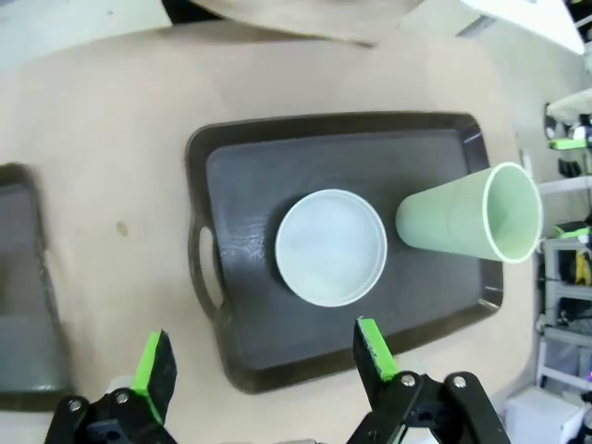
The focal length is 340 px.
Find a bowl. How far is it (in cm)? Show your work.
Pixel: (332, 247)
Edges: (290, 289), (372, 207)
Apparent span = √((372 - 290)² + (289 - 207)²) = 116 px
Real span ≈ 11.4 cm
Depth = focal length · real span / apparent span = 340 · 11.4 / 116 = 33.4 cm
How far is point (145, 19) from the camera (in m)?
1.156
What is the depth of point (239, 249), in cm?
35.2
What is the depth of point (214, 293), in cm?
34.7
